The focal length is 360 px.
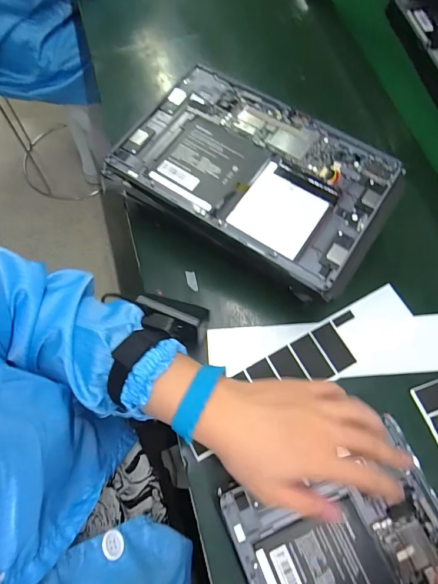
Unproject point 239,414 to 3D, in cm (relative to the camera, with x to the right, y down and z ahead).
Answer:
(1.6, 9.4, 27.2)

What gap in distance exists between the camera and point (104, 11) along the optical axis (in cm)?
65.7

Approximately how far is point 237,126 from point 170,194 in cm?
11.0

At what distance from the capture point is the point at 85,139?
1161mm

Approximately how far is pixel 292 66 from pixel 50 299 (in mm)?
604

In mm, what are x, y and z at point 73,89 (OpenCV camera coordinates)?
(-375, -523, 917)

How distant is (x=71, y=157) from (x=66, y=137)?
10.4cm

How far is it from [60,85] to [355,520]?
1055 mm

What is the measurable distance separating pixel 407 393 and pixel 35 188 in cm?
142.5

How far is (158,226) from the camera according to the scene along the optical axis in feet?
1.411

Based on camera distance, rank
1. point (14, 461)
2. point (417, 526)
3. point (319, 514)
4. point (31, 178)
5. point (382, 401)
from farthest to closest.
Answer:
point (31, 178), point (382, 401), point (417, 526), point (319, 514), point (14, 461)

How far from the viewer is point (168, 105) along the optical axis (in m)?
0.384

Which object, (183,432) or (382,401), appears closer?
(183,432)

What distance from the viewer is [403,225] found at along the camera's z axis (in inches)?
16.12

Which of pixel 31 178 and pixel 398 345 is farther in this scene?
pixel 31 178

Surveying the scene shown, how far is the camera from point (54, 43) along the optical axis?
829 mm

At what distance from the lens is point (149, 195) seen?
1.197ft

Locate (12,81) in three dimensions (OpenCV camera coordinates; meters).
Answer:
(-0.521, -0.530, 0.894)

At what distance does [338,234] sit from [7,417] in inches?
11.73

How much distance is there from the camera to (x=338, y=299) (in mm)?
387

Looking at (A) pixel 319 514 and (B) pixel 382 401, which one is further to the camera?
(B) pixel 382 401

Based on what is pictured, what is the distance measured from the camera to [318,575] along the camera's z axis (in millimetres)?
283

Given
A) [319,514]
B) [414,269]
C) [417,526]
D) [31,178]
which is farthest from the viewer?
[31,178]
